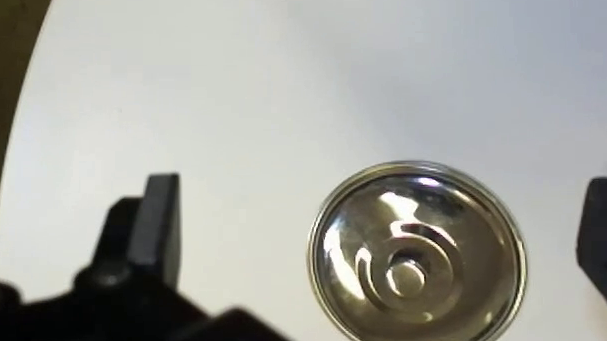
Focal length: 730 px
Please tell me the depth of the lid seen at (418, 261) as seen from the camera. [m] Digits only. 0.338
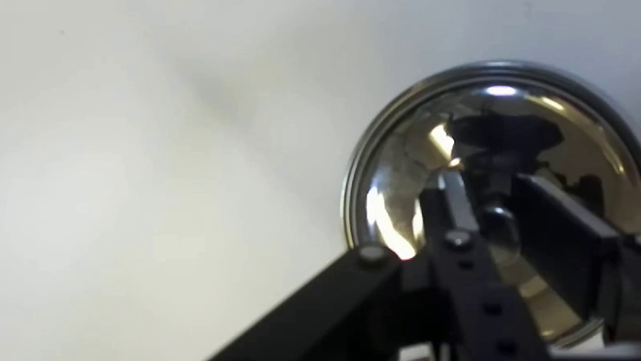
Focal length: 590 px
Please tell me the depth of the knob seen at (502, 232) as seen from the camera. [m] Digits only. 0.164
